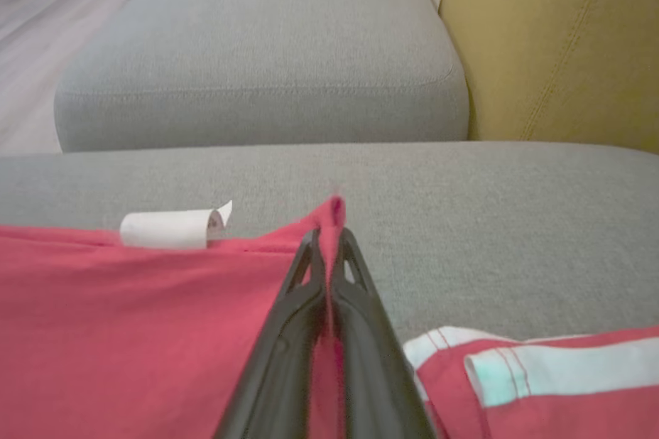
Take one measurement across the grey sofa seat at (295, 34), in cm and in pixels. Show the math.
Real size ≈ 50.1 cm
Edge pixels: (90, 41), (445, 30)
Size in pixels = √((445 - 90)² + (41 - 30)²) = 355 px
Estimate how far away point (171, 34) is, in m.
0.462
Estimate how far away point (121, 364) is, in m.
0.141
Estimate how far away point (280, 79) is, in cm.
41.6
